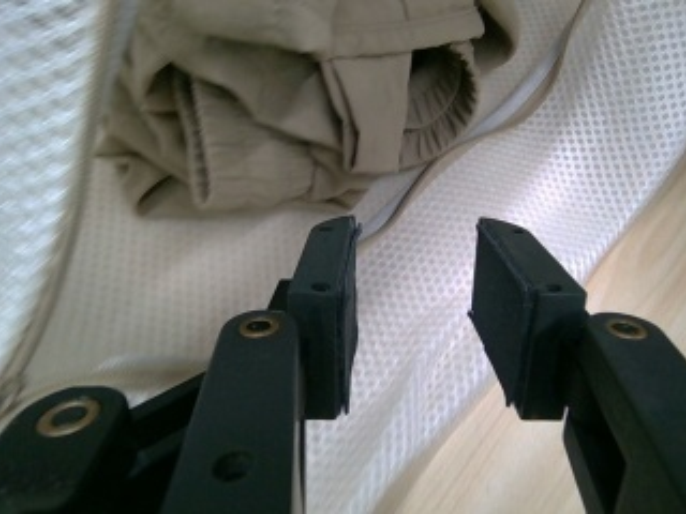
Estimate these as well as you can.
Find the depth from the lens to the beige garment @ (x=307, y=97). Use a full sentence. Along the camera's viewing axis, the beige garment @ (x=307, y=97) is 158 mm out.
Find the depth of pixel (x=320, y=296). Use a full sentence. Along the camera's viewing axis, pixel (x=320, y=296) is 80 mm out.
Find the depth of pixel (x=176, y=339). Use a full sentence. Along the camera's viewing axis, pixel (x=176, y=339) is 172 mm out.
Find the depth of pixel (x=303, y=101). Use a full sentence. Along the camera's viewing axis, pixel (x=303, y=101) is 158 mm out.
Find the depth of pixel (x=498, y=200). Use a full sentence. Along the camera's viewing axis, pixel (x=498, y=200) is 199 mm out.
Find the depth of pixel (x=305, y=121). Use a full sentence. Along the camera's viewing axis, pixel (x=305, y=121) is 159 mm out.
